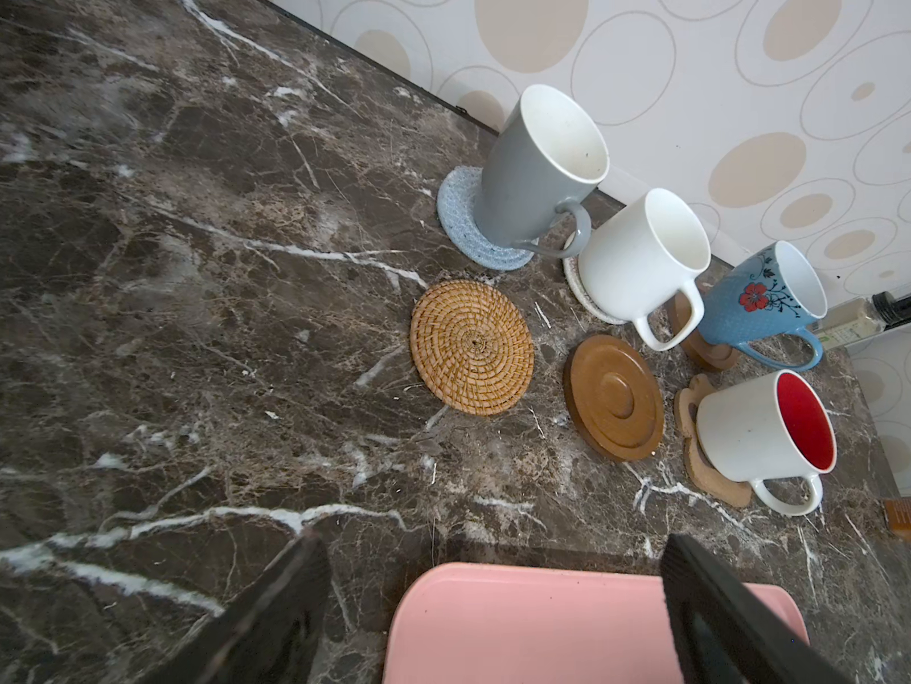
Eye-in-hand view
- Tell me the gap between the fingertips and the tan round rattan coaster at pixel column 472, row 350. Round it.
- 0.21 m
- Advance the TCP 0.5 m along its approach direction: would it remain short of the wooden disc coaster at pixel column 734, row 492? Answer yes or no.
- no
- gripper pushed 0.4 m where it points... still short of the red-lined mug at pixel column 764, row 426? Answer yes or no.
- no
